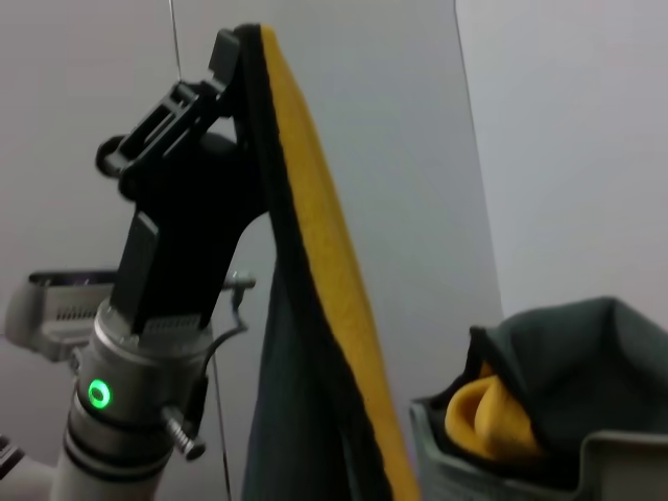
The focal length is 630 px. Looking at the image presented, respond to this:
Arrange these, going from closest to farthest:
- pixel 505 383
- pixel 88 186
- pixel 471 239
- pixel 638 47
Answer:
pixel 505 383
pixel 638 47
pixel 88 186
pixel 471 239

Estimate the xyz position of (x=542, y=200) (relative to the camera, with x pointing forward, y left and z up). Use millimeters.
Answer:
(775, -245, 63)

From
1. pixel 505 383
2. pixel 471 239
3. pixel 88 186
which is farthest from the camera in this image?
pixel 471 239

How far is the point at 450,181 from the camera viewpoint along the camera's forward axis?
0.871 metres

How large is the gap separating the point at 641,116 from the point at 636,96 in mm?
22

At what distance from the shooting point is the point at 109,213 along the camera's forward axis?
73.8 cm

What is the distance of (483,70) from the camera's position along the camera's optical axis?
0.872 m

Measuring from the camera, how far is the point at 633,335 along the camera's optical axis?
1.194 ft

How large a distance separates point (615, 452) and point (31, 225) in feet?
2.088

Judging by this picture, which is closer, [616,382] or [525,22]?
[616,382]

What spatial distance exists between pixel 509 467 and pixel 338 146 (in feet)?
1.751

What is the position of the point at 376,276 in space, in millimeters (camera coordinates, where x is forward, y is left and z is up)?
(821, -46, -31)

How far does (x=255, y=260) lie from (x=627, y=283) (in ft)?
1.383

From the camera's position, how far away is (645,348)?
35.9cm

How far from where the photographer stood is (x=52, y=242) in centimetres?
71.6

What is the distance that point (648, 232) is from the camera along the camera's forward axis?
63.9cm

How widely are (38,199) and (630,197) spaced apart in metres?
0.641

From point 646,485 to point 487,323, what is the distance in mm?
558

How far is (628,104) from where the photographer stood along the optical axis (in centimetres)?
65.5

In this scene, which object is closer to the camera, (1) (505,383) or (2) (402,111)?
(1) (505,383)

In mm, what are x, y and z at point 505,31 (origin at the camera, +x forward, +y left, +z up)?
(827, -214, 286)

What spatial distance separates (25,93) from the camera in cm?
72.5

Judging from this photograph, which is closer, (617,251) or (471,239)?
(617,251)
